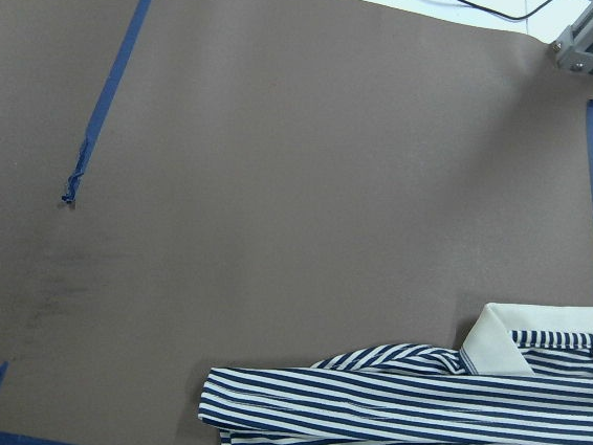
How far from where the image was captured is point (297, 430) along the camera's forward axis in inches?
11.47

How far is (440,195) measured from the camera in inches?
14.84

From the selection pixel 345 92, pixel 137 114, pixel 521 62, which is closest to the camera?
pixel 137 114

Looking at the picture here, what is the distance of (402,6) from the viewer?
0.60 metres

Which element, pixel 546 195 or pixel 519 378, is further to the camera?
pixel 546 195

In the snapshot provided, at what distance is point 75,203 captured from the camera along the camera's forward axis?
33.5 centimetres

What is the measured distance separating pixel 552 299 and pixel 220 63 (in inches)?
12.39

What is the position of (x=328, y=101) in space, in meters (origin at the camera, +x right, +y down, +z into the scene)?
(0.026, -0.099, 0.399)

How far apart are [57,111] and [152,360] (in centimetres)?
19.8

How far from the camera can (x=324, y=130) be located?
0.39 m

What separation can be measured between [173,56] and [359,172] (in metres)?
0.18

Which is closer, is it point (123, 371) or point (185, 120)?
point (123, 371)

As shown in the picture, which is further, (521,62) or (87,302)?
(521,62)

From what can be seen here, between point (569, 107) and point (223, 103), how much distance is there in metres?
0.30

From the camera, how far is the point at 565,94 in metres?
0.44

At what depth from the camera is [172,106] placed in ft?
1.24

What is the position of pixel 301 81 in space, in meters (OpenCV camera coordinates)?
(0.004, -0.116, 0.403)

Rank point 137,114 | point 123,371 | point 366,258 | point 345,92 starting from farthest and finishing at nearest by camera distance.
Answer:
point 345,92 > point 137,114 > point 366,258 > point 123,371

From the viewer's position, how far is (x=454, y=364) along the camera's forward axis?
317 millimetres

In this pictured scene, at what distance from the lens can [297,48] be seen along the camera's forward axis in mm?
417

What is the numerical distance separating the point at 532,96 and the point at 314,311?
28.0cm

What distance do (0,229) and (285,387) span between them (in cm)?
21.3

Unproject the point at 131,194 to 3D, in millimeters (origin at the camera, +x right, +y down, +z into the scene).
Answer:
(-116, -20, 344)
